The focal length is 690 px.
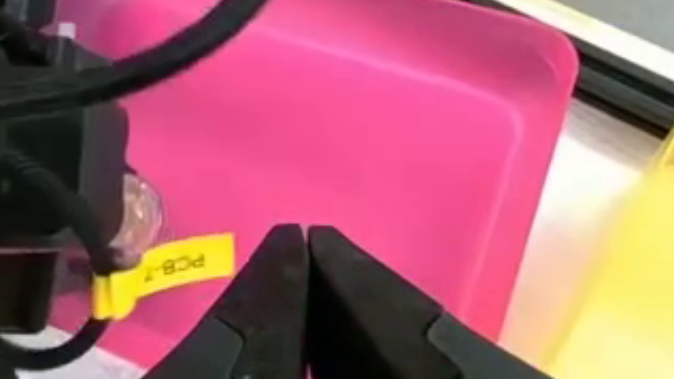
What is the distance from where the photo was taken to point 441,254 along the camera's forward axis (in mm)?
339

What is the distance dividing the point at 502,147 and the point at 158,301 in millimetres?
185

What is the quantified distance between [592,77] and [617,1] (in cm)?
103.0

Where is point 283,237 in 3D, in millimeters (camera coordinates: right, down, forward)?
(-8, 7, 100)

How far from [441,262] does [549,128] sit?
0.079 metres

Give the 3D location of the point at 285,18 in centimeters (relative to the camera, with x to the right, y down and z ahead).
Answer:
(-2.8, -9.2, 36.6)

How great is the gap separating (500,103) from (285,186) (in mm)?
114

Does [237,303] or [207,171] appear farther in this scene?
[207,171]

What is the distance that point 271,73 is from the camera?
36.2 centimetres

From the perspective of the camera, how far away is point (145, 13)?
37.6cm

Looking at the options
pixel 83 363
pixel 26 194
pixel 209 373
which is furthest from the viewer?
pixel 83 363

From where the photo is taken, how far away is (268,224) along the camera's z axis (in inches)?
13.49

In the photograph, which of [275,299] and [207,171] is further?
[207,171]

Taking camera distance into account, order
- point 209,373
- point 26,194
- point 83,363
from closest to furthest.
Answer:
point 209,373
point 26,194
point 83,363

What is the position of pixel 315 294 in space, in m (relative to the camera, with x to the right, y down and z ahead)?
(-0.003, 0.013, 0.088)

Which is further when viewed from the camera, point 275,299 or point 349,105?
point 349,105

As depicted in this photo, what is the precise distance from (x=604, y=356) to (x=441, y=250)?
82 millimetres

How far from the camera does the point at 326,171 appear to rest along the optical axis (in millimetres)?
349

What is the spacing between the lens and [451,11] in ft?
1.015

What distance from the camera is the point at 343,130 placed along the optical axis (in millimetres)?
354

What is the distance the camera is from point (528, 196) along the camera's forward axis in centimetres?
32.8

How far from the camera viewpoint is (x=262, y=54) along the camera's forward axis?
0.365 m

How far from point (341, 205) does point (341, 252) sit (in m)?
0.251
